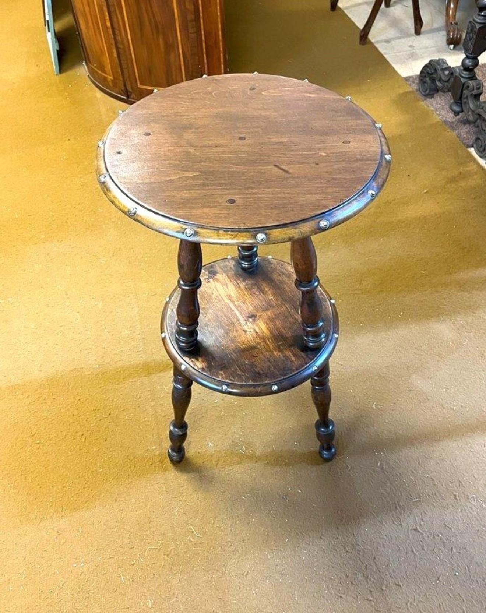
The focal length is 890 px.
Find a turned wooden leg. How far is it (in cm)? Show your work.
Position in the image: (189, 294)
Edge pixels: (186, 351), (190, 243)
Span in pixels = sqrt((190 - 186)^2 + (351 - 243)^2) = 108 px
Real span ≈ 20.9 cm
Depth = focal length * real span / span in pixels = 890 * 20.9 / 108 = 172.2 cm
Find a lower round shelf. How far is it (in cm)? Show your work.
Position in the image: (250, 330)
Edge pixels: (160, 325), (337, 336)
Span in pixels = sqrt((337 - 160)^2 + (336 - 325)^2) = 177 px
Real span ≈ 36.9 cm
Depth = focal length * real span / span in pixels = 890 * 36.9 / 177 = 185.5 cm
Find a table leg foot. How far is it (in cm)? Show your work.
Position in the image: (323, 414)
Edge pixels: (325, 363), (328, 460)
Span in pixels = sqrt((328 - 325)^2 + (460 - 363)^2) = 97 px
Real span ≈ 21.2 cm
Depth = focal length * real span / span in pixels = 890 * 21.2 / 97 = 194.5 cm
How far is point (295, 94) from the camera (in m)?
1.732
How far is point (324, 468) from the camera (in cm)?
204.1
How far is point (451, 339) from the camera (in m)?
2.278
